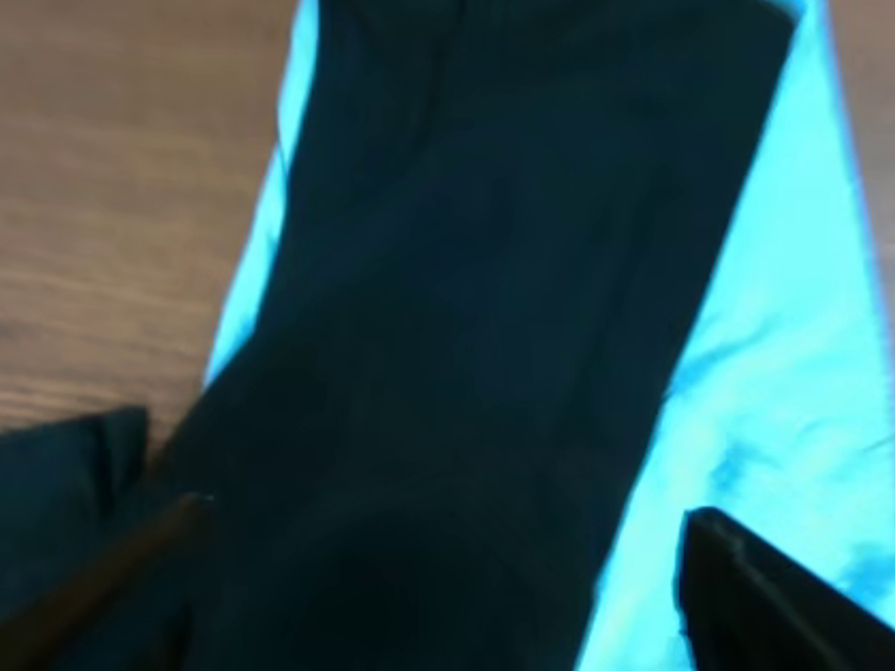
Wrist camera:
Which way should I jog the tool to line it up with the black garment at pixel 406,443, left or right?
Easy: left.
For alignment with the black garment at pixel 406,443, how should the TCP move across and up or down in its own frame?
Move 1.7 cm to the left and 8.7 cm down.
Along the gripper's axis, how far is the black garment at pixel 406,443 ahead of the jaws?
Approx. 12.8 cm.
